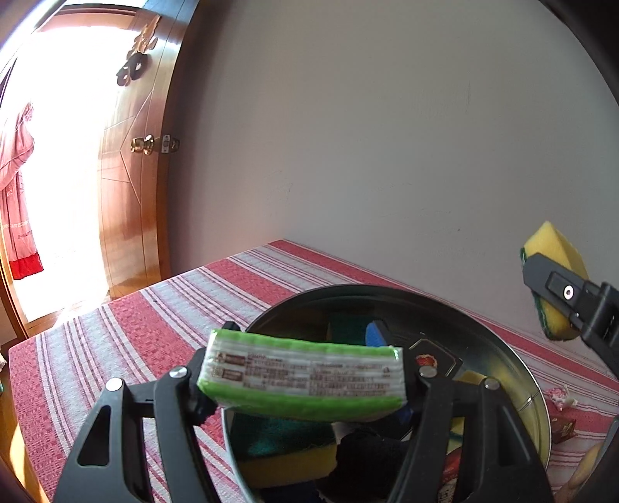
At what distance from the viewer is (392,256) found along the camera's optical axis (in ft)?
1.440

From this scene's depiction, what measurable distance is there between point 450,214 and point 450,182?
5.7cm

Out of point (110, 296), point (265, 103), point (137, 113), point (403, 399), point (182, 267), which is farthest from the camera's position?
point (110, 296)

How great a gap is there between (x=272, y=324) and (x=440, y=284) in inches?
14.27

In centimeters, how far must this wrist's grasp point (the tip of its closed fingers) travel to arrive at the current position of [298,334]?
8.5

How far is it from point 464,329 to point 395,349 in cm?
18.9

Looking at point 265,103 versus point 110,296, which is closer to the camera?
point 265,103

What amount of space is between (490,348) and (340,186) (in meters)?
0.386

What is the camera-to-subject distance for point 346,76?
366mm

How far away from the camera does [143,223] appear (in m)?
0.645

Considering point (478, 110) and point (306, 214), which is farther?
point (306, 214)

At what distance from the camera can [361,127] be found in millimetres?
393

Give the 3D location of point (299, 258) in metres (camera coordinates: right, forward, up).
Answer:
(-0.006, 0.461, 0.012)

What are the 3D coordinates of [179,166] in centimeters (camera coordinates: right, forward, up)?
(-42.2, 68.6, 33.5)

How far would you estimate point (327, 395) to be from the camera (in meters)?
0.068

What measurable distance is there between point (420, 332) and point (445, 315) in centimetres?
3.3

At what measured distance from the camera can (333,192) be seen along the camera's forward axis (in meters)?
0.464

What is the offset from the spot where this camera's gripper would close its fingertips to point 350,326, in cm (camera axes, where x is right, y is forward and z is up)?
(4.8, 9.4, -2.7)

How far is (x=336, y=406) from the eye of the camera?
6.6 cm

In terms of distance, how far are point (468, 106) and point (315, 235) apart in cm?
42.2

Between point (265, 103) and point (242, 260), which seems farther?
point (265, 103)

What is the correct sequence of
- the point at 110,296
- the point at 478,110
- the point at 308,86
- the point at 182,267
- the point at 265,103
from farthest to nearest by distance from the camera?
the point at 110,296, the point at 182,267, the point at 265,103, the point at 308,86, the point at 478,110

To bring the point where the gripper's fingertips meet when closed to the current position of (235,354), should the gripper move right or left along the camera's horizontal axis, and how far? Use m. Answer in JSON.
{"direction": "left", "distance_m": 0.022}

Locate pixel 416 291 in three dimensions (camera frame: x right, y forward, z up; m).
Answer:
(0.218, 0.414, -0.051)

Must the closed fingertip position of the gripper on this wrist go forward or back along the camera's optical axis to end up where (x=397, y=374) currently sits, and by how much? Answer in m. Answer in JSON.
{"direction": "back", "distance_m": 0.057}

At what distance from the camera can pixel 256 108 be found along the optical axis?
49.0 cm

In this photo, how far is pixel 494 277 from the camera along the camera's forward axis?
33.8 centimetres
